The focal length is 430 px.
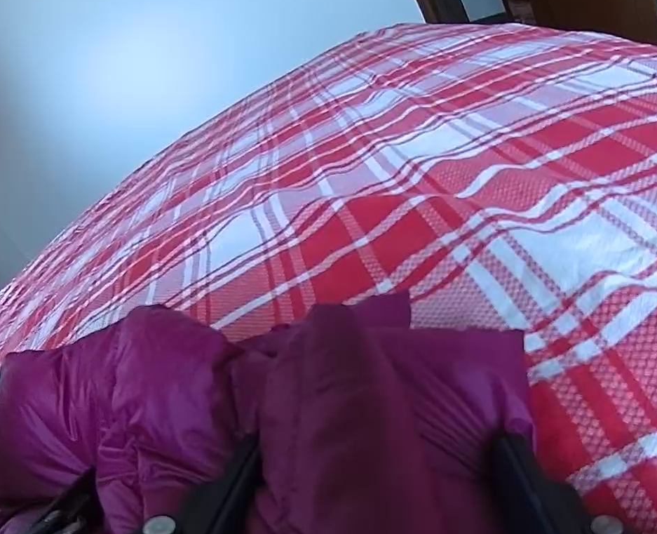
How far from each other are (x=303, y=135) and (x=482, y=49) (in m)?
0.236

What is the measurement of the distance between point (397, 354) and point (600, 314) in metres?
0.078

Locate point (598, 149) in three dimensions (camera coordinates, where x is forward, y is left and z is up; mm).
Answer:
(201, -147, 72)

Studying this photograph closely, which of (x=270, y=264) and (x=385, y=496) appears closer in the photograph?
(x=385, y=496)

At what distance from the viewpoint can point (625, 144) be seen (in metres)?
0.195

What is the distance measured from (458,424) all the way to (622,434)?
0.171 feet

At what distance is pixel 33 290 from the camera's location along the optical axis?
718 millimetres

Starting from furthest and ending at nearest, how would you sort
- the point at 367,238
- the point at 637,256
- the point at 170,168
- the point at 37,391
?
the point at 170,168 → the point at 367,238 → the point at 37,391 → the point at 637,256

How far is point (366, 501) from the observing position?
2.90 inches

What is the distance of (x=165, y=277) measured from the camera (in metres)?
0.331

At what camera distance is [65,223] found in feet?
6.415

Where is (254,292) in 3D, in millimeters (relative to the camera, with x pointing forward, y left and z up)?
(252, 44, -14)

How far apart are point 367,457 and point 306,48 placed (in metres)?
2.062

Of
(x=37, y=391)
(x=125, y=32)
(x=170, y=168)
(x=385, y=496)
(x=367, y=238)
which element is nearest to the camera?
(x=385, y=496)

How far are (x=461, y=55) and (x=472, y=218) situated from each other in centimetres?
34.9

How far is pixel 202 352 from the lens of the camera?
0.129m

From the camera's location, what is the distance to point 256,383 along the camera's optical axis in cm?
11.7

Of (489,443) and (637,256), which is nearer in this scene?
(489,443)

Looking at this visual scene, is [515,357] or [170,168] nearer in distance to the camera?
[515,357]

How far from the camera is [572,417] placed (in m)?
0.108

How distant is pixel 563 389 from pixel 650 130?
0.188m

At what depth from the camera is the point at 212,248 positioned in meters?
0.324

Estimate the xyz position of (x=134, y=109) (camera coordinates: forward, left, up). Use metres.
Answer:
(1.798, 0.919, 0.768)
